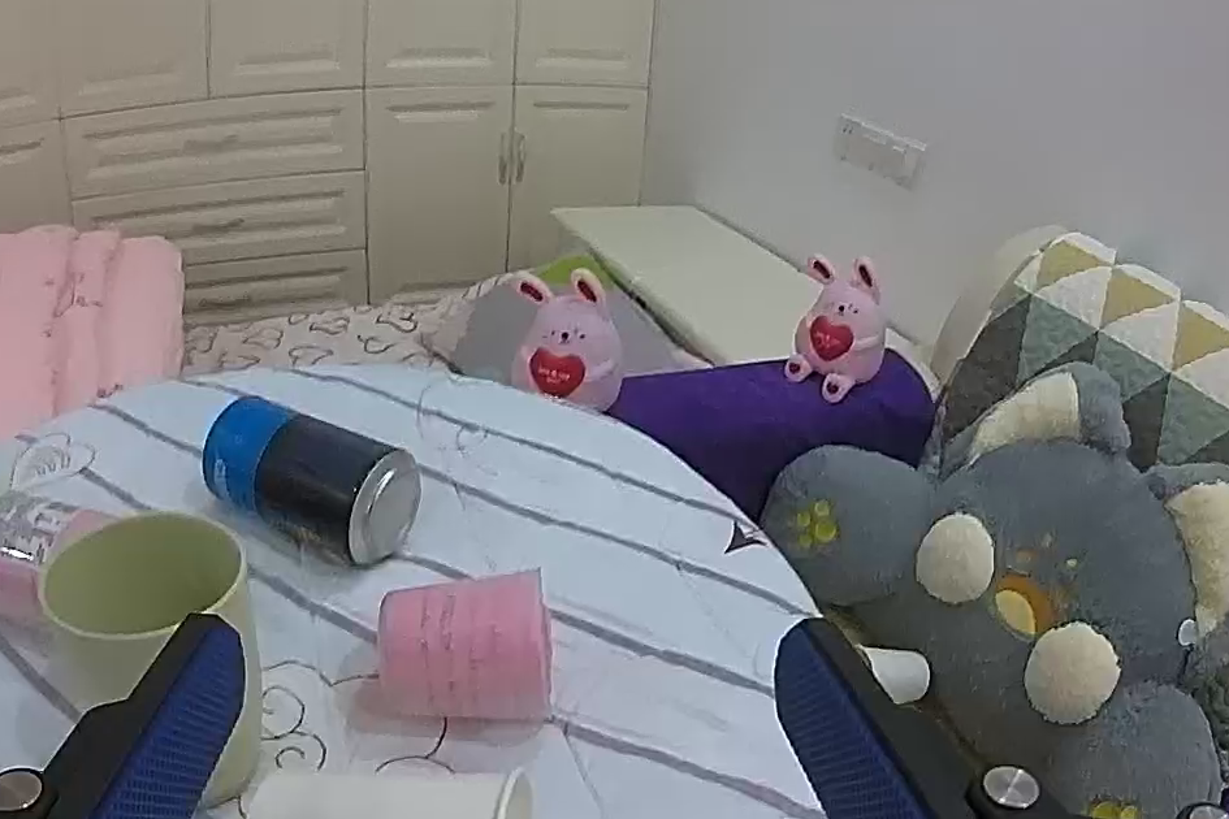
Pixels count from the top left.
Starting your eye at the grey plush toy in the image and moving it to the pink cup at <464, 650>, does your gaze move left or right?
Left

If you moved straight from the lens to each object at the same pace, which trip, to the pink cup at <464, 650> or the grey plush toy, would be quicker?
The pink cup

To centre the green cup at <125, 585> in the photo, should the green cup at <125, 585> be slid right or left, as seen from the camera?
Right

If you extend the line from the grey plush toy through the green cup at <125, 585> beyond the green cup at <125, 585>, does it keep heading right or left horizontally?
Left

